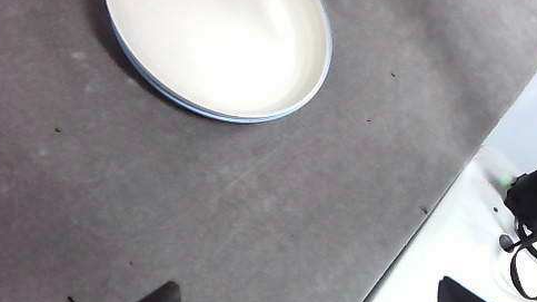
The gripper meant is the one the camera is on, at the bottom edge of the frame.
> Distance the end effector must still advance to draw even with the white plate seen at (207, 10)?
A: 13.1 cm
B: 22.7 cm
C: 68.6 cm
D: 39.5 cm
D
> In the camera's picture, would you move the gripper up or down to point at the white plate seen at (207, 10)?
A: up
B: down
A
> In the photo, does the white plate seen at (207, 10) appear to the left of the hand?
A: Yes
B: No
A
